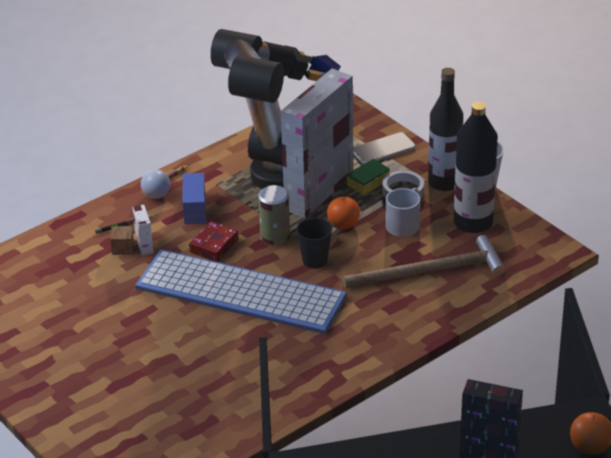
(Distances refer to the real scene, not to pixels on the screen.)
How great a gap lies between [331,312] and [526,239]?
50.0 centimetres

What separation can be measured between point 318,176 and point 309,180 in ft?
0.123

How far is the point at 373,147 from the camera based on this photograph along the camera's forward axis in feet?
13.636

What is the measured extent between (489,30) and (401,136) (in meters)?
1.758

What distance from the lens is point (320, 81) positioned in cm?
390.5

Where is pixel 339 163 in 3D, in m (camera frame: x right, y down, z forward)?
(0.077, -0.148, 4.010)

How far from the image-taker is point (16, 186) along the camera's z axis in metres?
5.224

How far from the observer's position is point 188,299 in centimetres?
374.1

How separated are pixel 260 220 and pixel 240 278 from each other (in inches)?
6.14

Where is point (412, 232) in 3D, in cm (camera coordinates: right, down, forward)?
(23.5, 0.8, 390.4)

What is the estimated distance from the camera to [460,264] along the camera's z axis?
3.804 meters

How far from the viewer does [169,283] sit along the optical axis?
12.365ft

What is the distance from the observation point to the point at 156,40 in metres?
5.846

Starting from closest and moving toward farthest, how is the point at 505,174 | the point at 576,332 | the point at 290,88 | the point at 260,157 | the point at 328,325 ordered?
the point at 576,332, the point at 328,325, the point at 260,157, the point at 505,174, the point at 290,88

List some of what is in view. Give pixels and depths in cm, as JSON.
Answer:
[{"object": "sponge", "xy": [367, 176], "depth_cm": 402.4}, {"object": "ball", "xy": [155, 184], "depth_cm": 398.9}]

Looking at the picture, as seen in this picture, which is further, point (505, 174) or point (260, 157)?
point (505, 174)

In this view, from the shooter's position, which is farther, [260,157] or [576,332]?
[260,157]

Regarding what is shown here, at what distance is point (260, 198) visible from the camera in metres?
3.825
